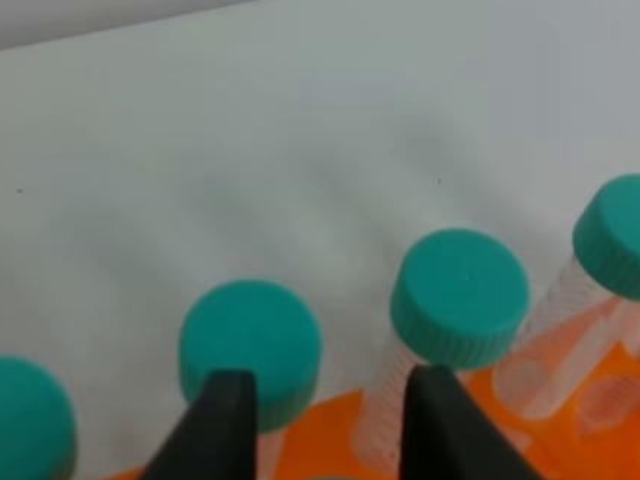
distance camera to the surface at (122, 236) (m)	0.297
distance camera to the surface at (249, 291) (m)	0.163
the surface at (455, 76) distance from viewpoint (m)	0.375
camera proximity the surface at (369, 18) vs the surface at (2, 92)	surface at (2, 92)
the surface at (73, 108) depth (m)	0.328
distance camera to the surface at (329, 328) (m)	0.289
